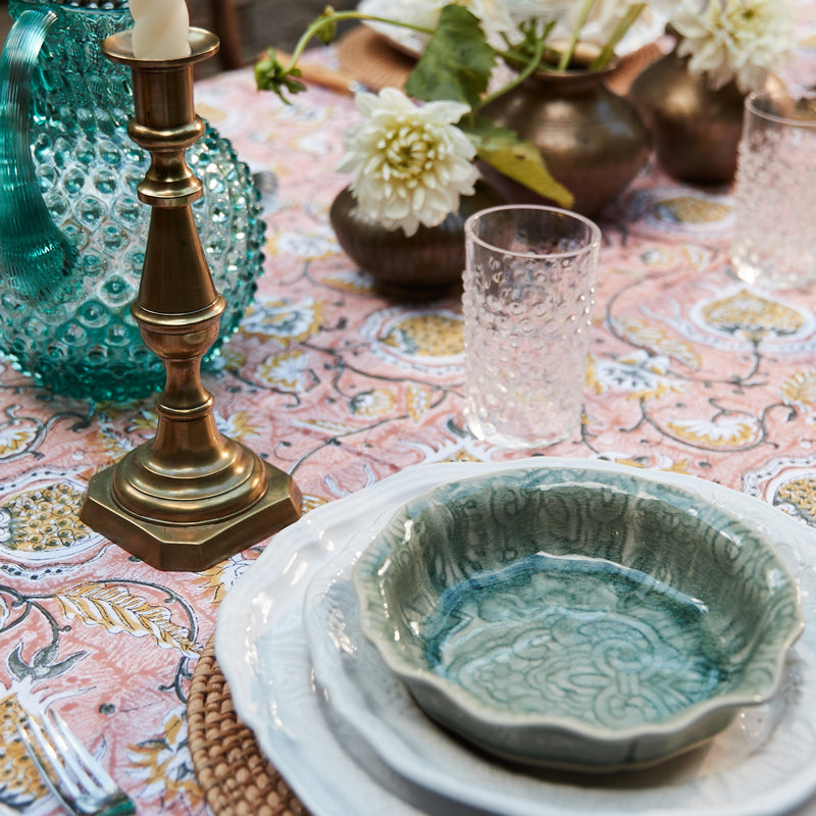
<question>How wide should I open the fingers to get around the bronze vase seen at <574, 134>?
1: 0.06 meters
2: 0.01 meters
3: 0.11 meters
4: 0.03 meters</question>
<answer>3</answer>
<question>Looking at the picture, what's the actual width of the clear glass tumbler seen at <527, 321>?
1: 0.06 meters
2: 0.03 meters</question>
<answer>1</answer>
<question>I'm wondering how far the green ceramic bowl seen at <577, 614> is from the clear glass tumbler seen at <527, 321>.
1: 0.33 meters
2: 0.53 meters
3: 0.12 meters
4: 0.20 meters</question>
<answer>4</answer>
